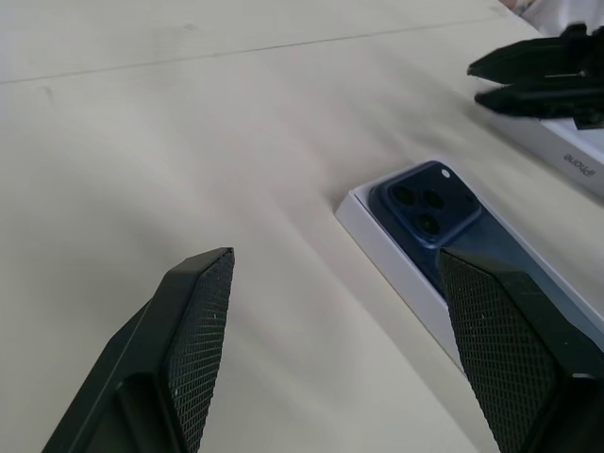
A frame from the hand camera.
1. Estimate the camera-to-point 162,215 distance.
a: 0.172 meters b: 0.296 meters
a
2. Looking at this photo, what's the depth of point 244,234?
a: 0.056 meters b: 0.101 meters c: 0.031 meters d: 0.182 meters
d
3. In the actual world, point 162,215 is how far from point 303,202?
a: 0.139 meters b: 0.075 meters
b
